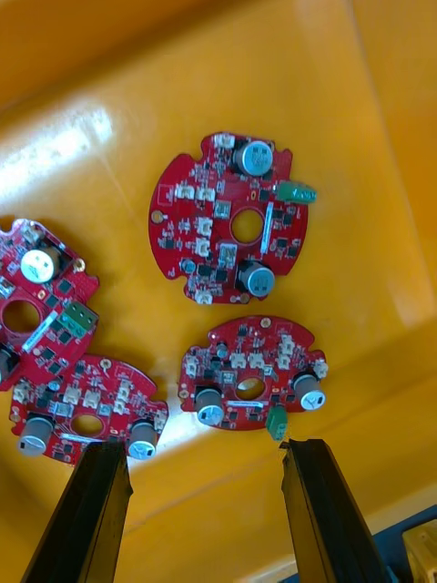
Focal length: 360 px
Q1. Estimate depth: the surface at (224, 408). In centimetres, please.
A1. 23.3

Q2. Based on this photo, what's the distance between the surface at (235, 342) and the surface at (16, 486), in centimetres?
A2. 17.1

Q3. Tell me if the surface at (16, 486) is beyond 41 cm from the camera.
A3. nope

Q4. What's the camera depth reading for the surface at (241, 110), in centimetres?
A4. 18.6

